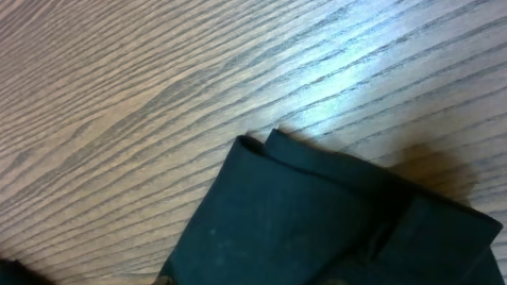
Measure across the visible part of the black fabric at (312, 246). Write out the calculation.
Physical size ≈ 18.0 cm
Endpoints: (176, 246), (488, 246)
Size in pixels = 488 - 176 = 312 px
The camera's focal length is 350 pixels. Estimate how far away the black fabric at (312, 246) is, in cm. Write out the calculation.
Distance from the camera = focal length * physical size / size in pixels = 350 * 18.0 / 312 = 20.2 cm
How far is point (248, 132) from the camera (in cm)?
21.1
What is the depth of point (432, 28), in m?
0.17
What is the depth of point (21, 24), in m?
0.25
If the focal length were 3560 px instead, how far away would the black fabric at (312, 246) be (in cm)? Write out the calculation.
Distance from the camera = focal length * physical size / size in pixels = 3560 * 18.0 / 312 = 205.4 cm
